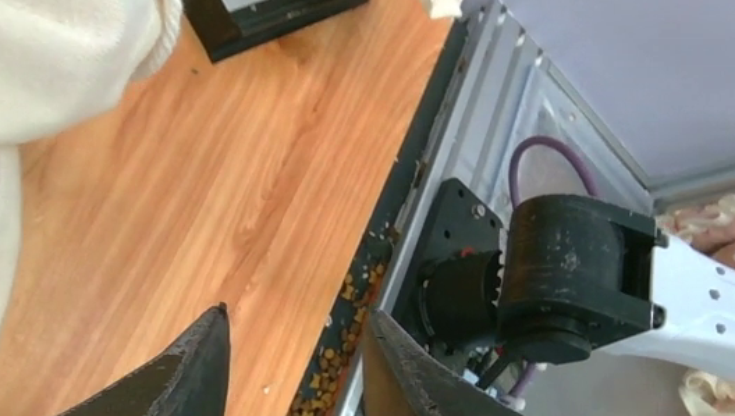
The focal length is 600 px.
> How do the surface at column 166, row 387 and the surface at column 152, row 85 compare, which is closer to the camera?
The surface at column 166, row 387
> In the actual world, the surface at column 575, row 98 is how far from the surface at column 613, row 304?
~37.7 cm
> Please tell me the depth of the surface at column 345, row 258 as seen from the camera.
~39.8 cm
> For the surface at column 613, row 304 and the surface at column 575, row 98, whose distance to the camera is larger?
The surface at column 575, row 98
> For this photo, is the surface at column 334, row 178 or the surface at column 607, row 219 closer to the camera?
The surface at column 607, row 219
